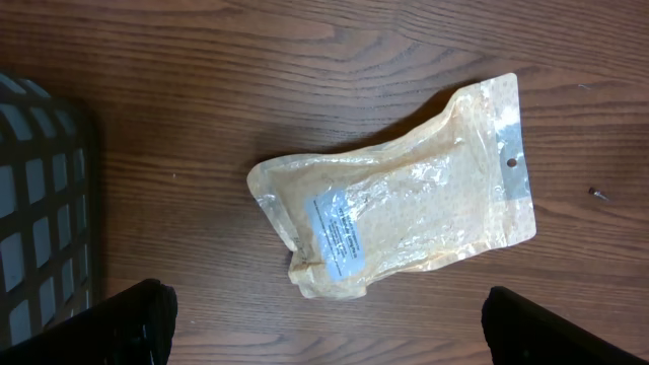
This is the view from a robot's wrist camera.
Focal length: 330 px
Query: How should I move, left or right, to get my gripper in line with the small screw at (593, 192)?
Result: right
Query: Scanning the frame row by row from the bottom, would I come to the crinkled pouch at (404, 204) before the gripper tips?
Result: no
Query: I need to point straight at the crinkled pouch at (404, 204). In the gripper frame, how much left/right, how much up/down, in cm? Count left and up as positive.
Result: [-6.4, -6.1]
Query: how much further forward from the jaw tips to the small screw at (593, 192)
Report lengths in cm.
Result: 21.8
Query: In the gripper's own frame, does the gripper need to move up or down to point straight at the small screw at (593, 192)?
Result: down
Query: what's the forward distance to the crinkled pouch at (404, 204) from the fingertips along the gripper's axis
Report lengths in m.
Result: 0.162
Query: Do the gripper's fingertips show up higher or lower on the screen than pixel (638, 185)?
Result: lower
